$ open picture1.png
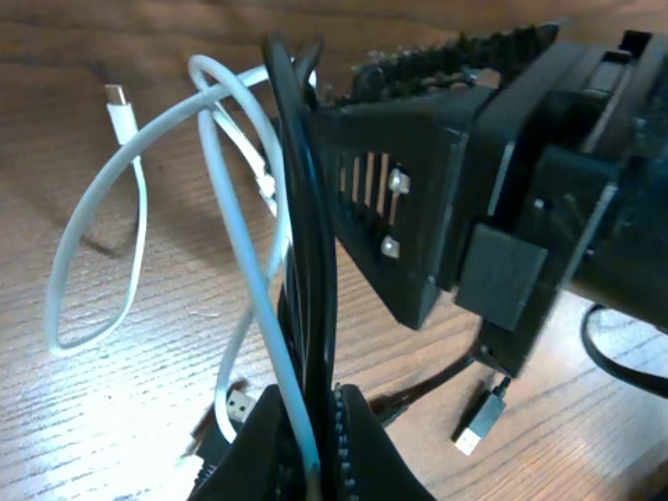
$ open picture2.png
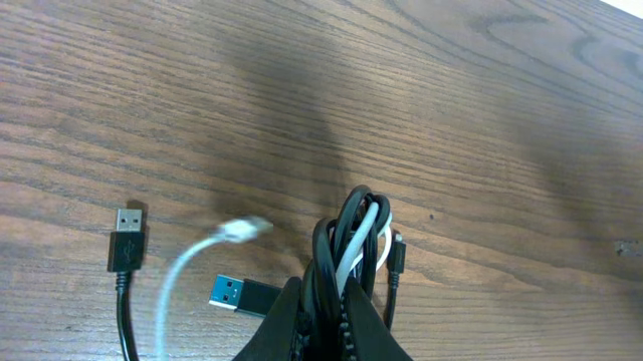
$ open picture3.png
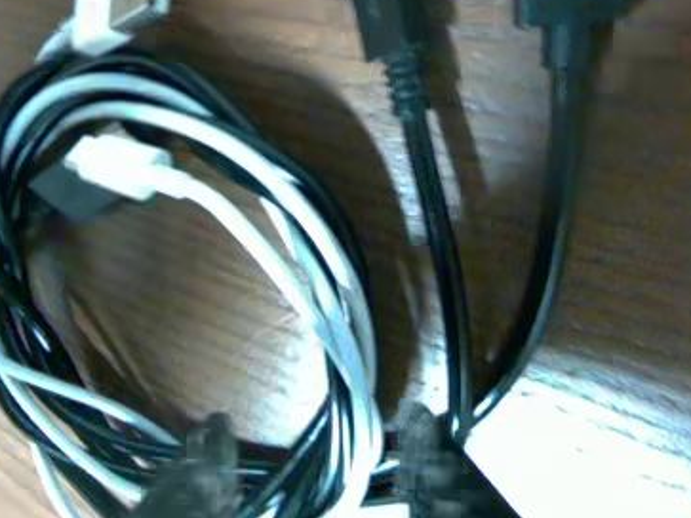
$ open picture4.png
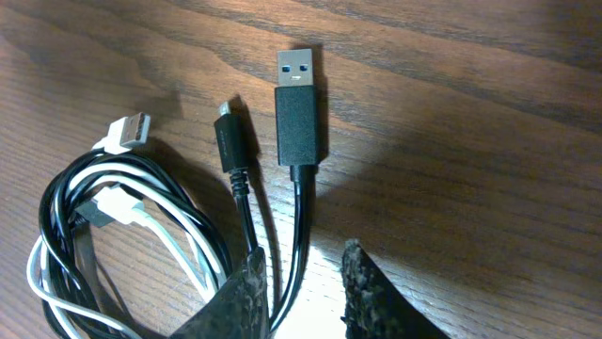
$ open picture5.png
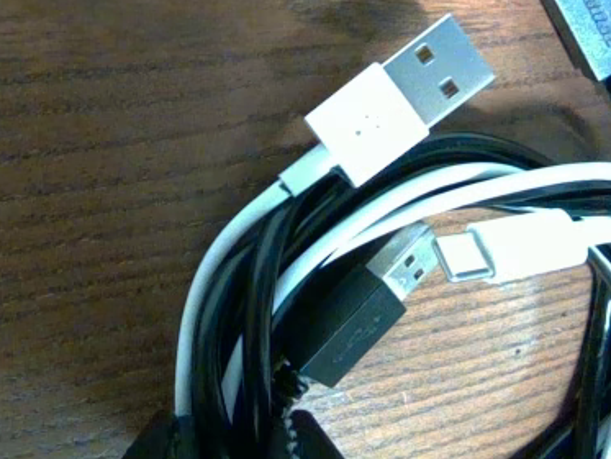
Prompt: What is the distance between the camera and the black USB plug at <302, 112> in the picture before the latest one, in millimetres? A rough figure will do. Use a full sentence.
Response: The z-distance from the camera to the black USB plug at <302, 112> in the picture before the latest one is 105 mm.

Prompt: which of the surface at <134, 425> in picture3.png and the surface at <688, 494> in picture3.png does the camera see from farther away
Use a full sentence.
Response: Checking the surface at <134, 425> in picture3.png against the surface at <688, 494> in picture3.png, the farther from the camera turns out to be the surface at <134, 425> in picture3.png.

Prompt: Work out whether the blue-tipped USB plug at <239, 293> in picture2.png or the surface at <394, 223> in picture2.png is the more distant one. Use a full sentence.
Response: Comparing the blue-tipped USB plug at <239, 293> in picture2.png with the surface at <394, 223> in picture2.png, the object at greater depth is the surface at <394, 223> in picture2.png.

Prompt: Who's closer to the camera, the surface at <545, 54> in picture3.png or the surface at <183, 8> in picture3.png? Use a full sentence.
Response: Between the surface at <545, 54> in picture3.png and the surface at <183, 8> in picture3.png, the one more in the foreground is the surface at <545, 54> in picture3.png.

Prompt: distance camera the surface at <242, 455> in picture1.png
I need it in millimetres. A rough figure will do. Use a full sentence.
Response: The camera sees the surface at <242, 455> in picture1.png at a depth of 64 mm.

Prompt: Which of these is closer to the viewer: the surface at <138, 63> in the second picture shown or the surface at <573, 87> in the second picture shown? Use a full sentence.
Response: Between the surface at <138, 63> in the second picture shown and the surface at <573, 87> in the second picture shown, the one more in the foreground is the surface at <138, 63> in the second picture shown.

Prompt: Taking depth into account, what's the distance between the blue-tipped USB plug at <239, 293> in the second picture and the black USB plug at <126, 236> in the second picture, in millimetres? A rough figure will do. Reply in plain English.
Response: Straight-line distance, the blue-tipped USB plug at <239, 293> in the second picture to the black USB plug at <126, 236> in the second picture: 71 mm.

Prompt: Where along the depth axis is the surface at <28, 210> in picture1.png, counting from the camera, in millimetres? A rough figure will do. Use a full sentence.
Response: The distance between the lens and the surface at <28, 210> in picture1.png is 171 mm.

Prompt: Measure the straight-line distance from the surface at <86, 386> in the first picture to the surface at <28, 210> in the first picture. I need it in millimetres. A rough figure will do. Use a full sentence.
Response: distance from the surface at <86, 386> in the first picture to the surface at <28, 210> in the first picture is roughly 76 mm

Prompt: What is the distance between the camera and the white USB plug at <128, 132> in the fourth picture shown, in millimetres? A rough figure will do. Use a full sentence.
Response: The photo places the white USB plug at <128, 132> in the fourth picture shown at a depth of 130 mm.

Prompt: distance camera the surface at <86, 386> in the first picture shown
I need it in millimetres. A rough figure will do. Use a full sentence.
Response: Along the camera's viewing axis, the surface at <86, 386> in the first picture shown is 185 mm out.

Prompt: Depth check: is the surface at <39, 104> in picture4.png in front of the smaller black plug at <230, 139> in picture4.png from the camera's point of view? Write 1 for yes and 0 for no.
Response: 0

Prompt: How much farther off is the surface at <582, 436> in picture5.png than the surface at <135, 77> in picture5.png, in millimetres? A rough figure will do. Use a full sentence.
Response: The camera's distance to the surface at <582, 436> in picture5.png is greater than its distance to the surface at <135, 77> in picture5.png by 56 mm.

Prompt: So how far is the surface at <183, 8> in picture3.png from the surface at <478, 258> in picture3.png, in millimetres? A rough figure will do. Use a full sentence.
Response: The segment joining the surface at <183, 8> in picture3.png and the surface at <478, 258> in picture3.png has a length of 74 mm.

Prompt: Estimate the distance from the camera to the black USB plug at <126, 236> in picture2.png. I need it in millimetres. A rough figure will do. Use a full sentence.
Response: The black USB plug at <126, 236> in picture2.png is at a depth of 178 mm.

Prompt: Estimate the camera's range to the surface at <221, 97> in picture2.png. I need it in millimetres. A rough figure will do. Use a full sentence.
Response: Relative to the camera, the surface at <221, 97> in picture2.png sits at a depth of 216 mm.

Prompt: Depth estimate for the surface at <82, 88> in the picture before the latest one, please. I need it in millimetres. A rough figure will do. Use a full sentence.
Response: The distance from the camera to the surface at <82, 88> in the picture before the latest one is 154 mm.

